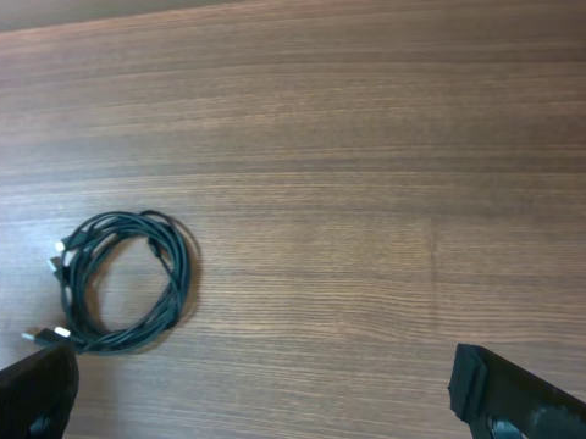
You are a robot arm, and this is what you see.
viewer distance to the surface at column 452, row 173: 14.0in.
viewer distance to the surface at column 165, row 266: 13.3in.
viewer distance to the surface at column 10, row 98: 17.8in.
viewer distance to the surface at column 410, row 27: 16.7in.
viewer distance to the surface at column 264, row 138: 15.4in.
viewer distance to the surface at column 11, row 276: 14.3in.
